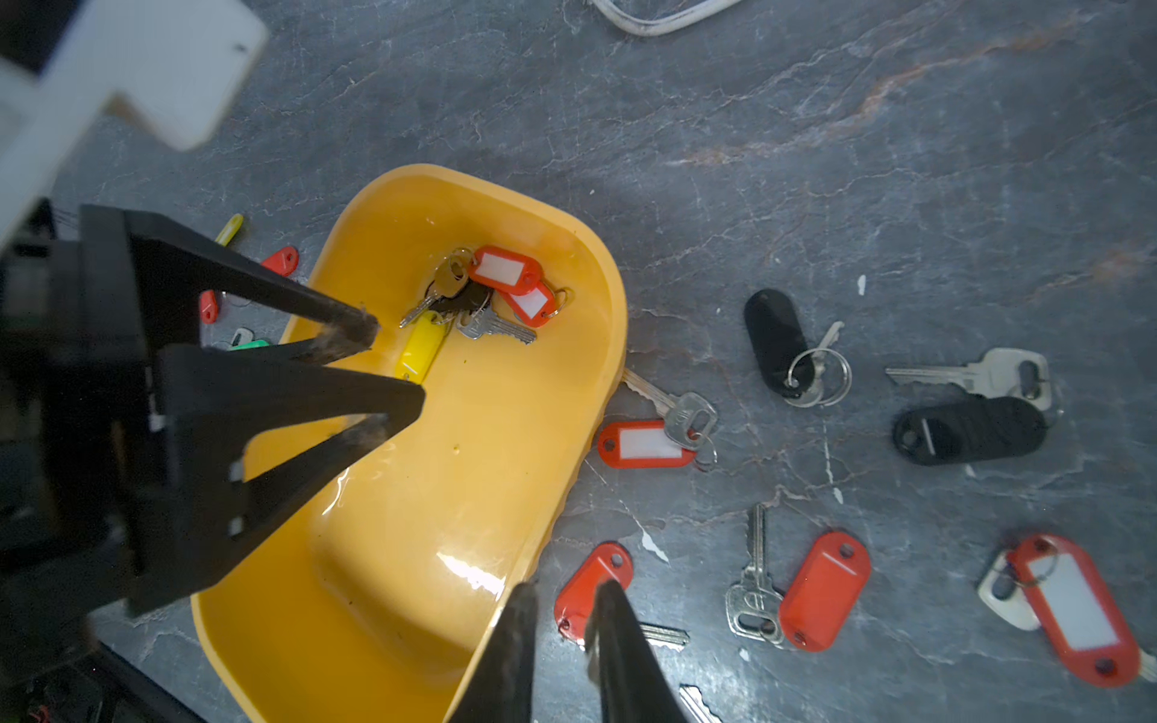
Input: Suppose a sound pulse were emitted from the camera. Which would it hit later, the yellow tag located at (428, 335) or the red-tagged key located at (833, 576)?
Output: the yellow tag
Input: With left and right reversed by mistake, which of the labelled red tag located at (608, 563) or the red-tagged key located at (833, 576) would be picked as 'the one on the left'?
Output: the red-tagged key
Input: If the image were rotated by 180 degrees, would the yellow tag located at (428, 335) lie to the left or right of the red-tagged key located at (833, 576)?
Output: right
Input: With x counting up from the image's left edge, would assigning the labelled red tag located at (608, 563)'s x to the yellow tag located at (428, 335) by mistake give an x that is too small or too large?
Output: too large
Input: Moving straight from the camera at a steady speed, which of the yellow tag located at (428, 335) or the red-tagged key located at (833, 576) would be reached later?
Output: the yellow tag
